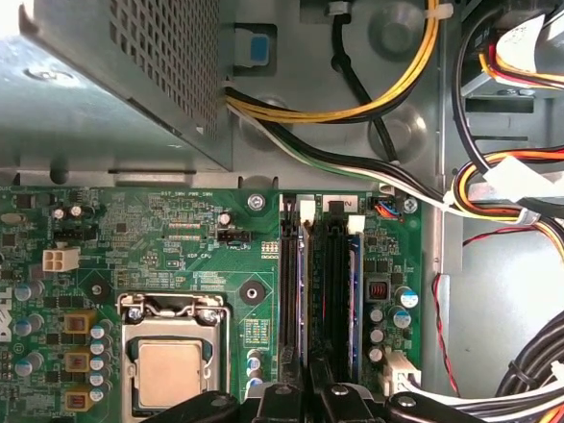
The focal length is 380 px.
- I want to know how far the point at column 512, row 266 is from the camera. Tell me briefly.
- Somewhere near 19.4cm.
- I want to know how far the point at column 267, row 169 is from the camera. Tell me briefly.
- Somewhere near 18.9cm.
- I want to know how far the point at column 494, row 411 is from the camera. Tell me briefly.
- Somewhere near 13.1cm.
- I want to know how far the point at column 486, row 145 is from the camera. Tell me briefly.
- Somewhere near 18.5cm.
- I want to know how far the point at column 187, row 421 is from the camera. Tell me briefly.
- Somewhere near 8.3cm.
- I want to know how far the point at column 472, row 176 is from the camera. Tell me briefly.
- Somewhere near 15.4cm.
